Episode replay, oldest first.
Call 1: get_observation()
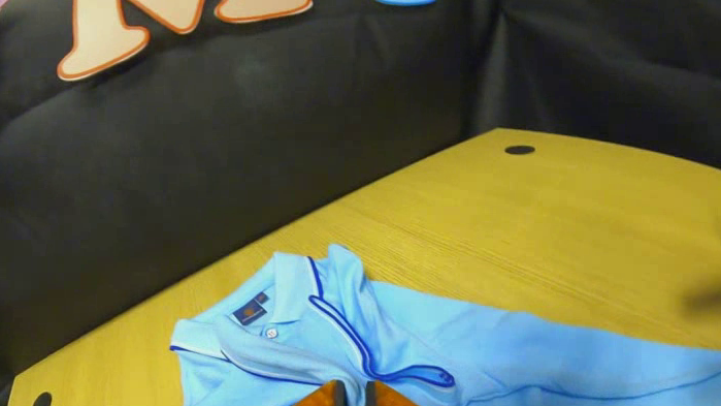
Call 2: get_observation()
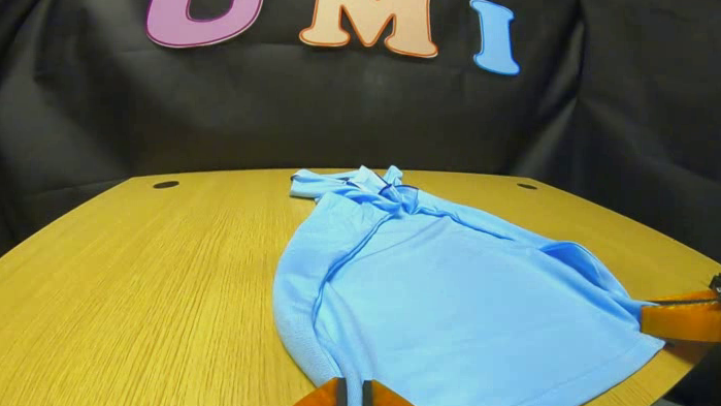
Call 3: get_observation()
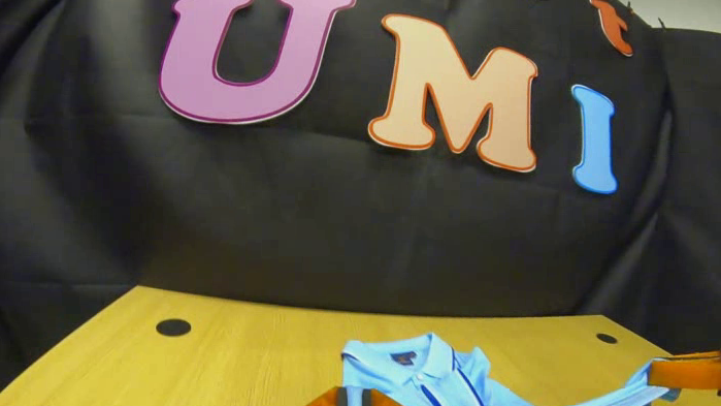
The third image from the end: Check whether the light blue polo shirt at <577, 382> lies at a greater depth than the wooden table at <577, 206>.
No

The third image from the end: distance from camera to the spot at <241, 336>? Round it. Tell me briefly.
The camera is 8in from the spot at <241, 336>.

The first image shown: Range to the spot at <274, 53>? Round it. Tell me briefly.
I'd estimate 15in.

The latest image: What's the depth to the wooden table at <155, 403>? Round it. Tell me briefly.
That's 9in.

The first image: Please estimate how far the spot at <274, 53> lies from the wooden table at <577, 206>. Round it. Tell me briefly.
Approximately 17in.

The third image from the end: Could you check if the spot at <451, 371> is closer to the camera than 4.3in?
No

